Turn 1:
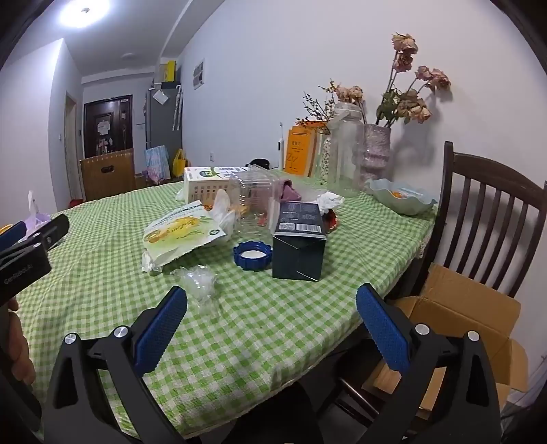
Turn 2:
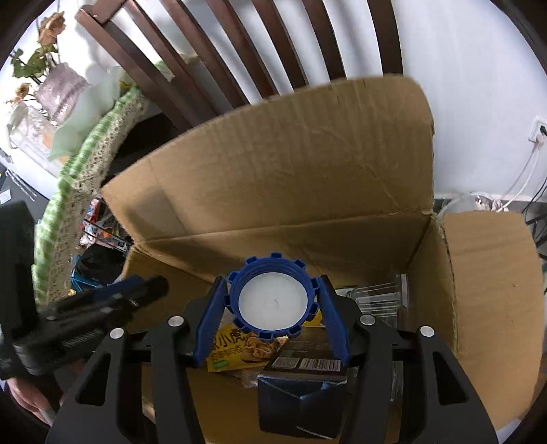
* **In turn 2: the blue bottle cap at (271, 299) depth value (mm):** 114
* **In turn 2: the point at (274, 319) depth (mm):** 106
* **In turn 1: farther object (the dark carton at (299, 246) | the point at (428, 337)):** dark carton at (299, 246)
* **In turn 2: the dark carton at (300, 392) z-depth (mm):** 108
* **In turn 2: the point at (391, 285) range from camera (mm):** 162
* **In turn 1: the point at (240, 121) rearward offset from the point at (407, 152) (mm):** 808
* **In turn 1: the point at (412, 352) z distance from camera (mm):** 54
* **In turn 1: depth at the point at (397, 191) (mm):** 541
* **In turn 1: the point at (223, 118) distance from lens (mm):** 1617
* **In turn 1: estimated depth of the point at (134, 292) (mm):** 213
